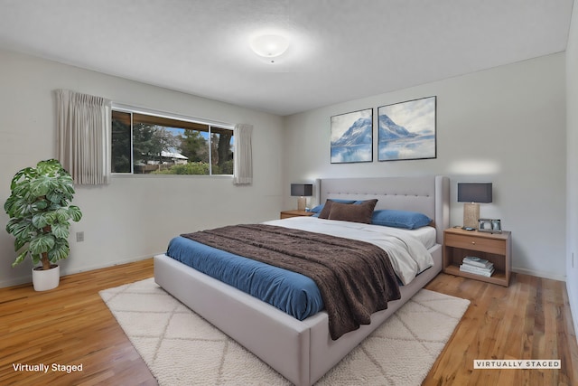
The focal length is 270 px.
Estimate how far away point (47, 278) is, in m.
2.97
